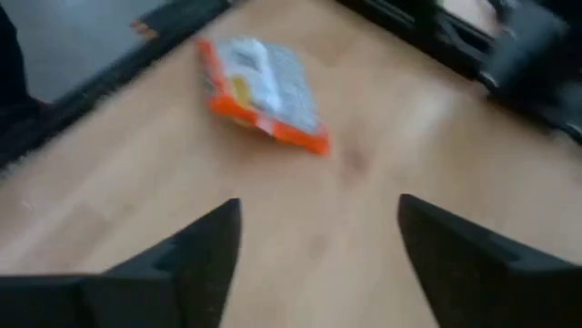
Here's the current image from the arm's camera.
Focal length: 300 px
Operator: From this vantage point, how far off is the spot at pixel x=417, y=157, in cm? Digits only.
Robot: 30.6
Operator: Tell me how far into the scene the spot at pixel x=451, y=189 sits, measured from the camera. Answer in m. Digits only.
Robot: 0.295
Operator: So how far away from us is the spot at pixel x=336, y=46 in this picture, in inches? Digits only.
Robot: 14.3
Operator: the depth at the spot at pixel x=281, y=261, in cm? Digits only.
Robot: 23.5
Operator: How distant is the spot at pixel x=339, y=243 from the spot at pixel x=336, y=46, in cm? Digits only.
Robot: 24.1
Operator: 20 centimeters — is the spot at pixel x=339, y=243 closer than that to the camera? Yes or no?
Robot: No.
